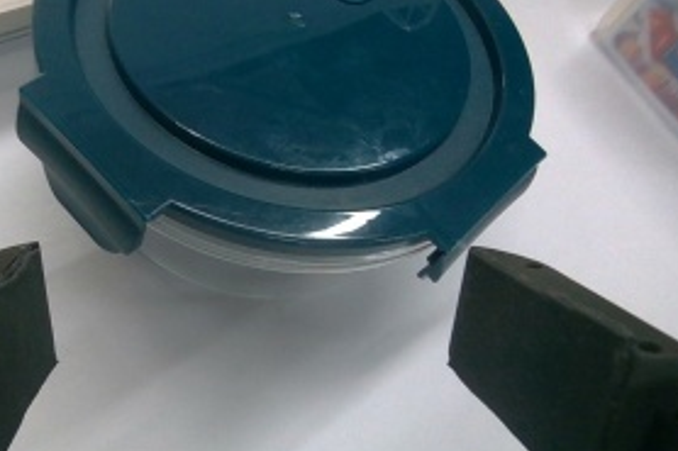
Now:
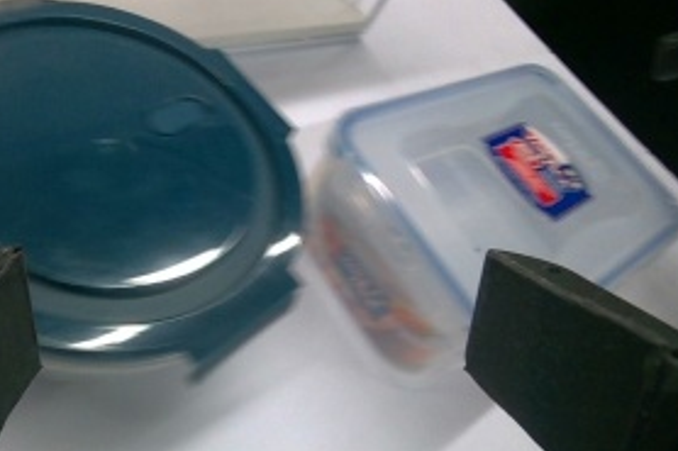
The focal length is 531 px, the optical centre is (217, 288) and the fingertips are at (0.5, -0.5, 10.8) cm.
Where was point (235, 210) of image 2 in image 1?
[451, 79]
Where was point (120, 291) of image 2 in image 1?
[342, 176]
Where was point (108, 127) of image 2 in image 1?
[297, 0]
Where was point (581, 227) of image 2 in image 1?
out of view
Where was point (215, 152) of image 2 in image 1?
[414, 14]
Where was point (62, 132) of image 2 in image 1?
[245, 10]
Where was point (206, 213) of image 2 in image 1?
[419, 84]
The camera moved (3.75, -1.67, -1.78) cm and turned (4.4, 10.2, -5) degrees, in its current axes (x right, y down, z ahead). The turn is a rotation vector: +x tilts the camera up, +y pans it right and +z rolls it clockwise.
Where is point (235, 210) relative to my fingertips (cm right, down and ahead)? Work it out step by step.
Same point in image 1: (451, 79)
Lens distortion: small
With the camera's turn undone = (451, 79) rotated by (-4.4, -10.2, 5) degrees = (355, 151)
Parallax in x = 355 - 235 = 120 px
Pixels from centre = 355 - 217 = 138 px
Depth = (focal length · move right - pixels from centre · move ahead) / parallax = (531 · 3.75 - 138 · (-1.78)) / 120 = (1991.25 - (-245.64)) / 120 = 2236.89 / 120 = 18.6 cm
Right of the camera = (x - centre x) · depth / focal length = (235 - 217) · 18.6 / 531 = 0.6 cm
Down from the camera = (y - centre y) · depth / focal length = (210 - 288) · 18.6 / 531 = -2.7 cm
Offset = (right, down, depth) - fingertips = (0.6, -2.7, 18.6) - (0.5, -0.5, 10.8) = (0.1, -2.2, 7.8) cm
Between the fingers? no
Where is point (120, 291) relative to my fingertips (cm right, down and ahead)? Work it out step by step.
Same point in image 1: (342, 176)
Lens distortion: small
With the camera's turn undone = (342, 176) rotated by (-4.4, -10.2, 5) degrees = (252, 227)
Parallax in x = 252 - 120 = 132 px
Pixels from centre = 252 - 217 = 35 px
Depth = (focal length · move right - pixels from centre · move ahead) / parallax = (531 · 3.75 - 35 · (-1.78)) / 132 = (1991.25 - (-62.3)) / 132 = 2053.55 / 132 = 15.6 cm
Right of the camera = (x - centre x) · depth / focal length = (120 - 217) · 15.6 / 531 = -2.8 cm
Down from the camera = (y - centre y) · depth / focal length = (291 - 288) · 15.6 / 531 = 0.1 cm
Offset = (right, down, depth) - fingertips = (-2.8, 0.1, 15.6) - (0.5, -0.5, 10.8) = (-3.3, 0.6, 4.8) cm
Between the fingers? no
